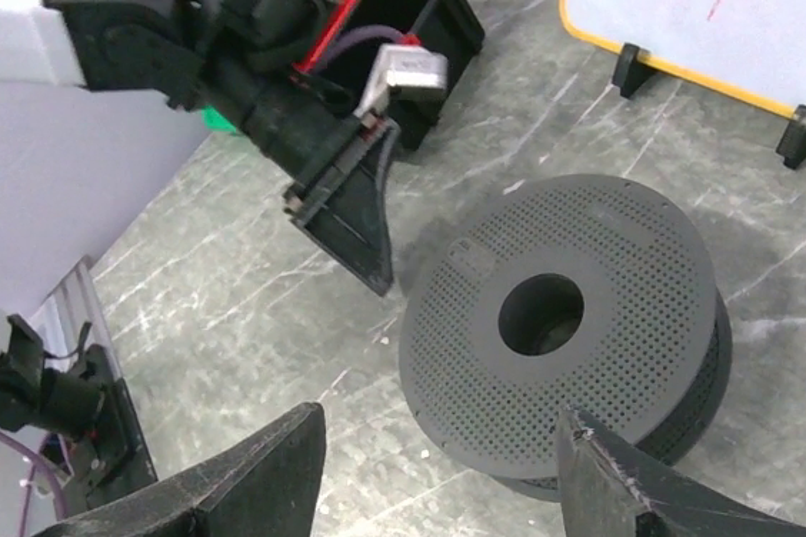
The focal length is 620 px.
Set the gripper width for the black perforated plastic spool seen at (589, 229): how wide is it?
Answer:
around 7.6 inches
